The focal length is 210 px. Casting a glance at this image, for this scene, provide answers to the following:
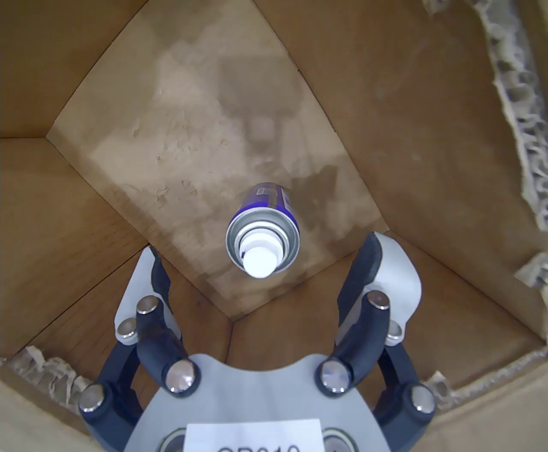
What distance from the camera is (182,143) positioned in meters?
0.189

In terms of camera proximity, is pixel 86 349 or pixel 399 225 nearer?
pixel 86 349

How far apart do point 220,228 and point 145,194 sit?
8.2 centimetres

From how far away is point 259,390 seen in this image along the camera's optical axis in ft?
0.184

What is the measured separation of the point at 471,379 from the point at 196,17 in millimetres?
289

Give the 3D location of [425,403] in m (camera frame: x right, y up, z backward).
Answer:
(0.050, -0.055, -0.060)

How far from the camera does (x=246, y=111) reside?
177 mm

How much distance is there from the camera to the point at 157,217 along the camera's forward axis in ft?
0.712

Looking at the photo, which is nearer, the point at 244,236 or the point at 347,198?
the point at 244,236

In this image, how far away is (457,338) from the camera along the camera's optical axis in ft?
0.333

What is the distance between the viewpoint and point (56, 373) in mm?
109

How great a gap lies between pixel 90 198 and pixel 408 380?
27.1 centimetres

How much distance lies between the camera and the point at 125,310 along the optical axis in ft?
0.273

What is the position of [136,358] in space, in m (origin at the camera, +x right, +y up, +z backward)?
(-0.049, -0.050, -0.077)

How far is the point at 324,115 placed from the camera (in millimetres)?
176

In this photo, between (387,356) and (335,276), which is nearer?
(387,356)

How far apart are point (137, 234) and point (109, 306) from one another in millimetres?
86

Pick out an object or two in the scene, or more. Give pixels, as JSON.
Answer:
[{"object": "box walls", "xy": [427, 128]}]
